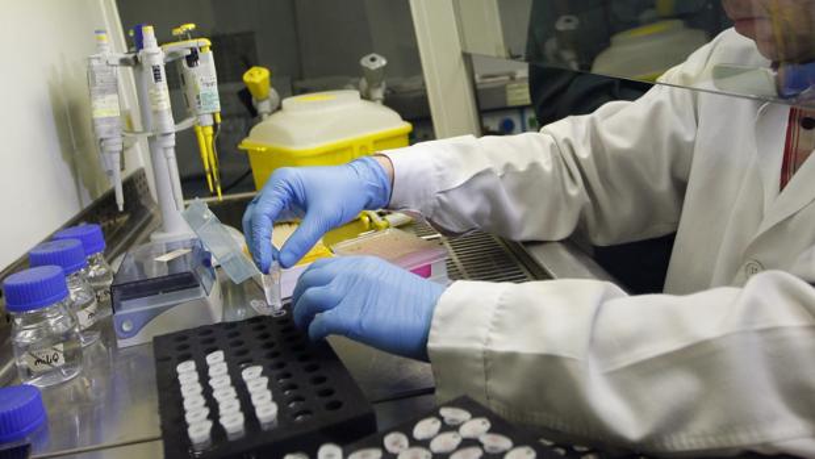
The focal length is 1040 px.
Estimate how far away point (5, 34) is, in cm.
102.3
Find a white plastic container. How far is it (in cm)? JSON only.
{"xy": [322, 133], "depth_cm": 123.6}
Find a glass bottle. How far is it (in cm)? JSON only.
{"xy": [74, 280], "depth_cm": 92.2}
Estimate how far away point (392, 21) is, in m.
1.513
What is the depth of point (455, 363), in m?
0.745
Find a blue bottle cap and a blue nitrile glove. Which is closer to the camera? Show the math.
Blue bottle cap: at (59, 255), depth ≈ 88.2 cm
Blue nitrile glove: at (367, 304), depth ≈ 79.2 cm
Comparison: 79.2 < 88.2
Answer: blue nitrile glove
